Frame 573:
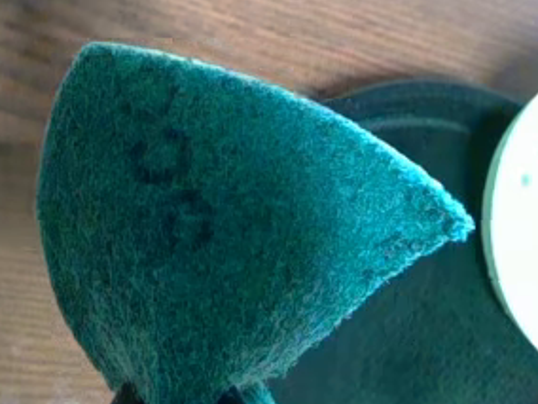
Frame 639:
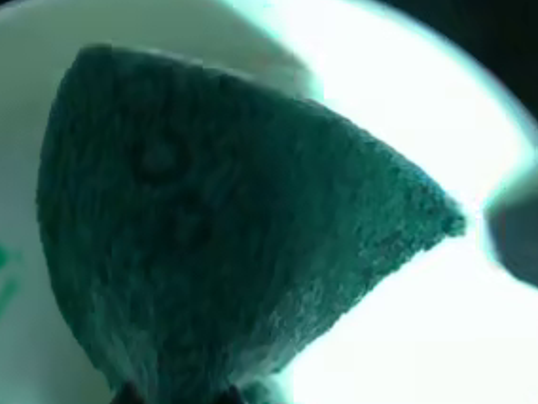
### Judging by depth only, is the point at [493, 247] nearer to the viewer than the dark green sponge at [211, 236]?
no

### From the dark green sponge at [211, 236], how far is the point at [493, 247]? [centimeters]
9.4

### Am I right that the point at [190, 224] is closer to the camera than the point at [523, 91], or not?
yes

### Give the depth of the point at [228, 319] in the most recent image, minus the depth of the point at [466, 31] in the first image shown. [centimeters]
-32.6

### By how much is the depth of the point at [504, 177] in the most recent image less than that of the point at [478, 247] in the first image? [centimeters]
21.9

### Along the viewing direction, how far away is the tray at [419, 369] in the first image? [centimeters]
33.3

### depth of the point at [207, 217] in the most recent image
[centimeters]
8.2

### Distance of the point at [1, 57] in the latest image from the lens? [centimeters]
11.3

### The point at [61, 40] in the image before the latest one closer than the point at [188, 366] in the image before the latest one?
no

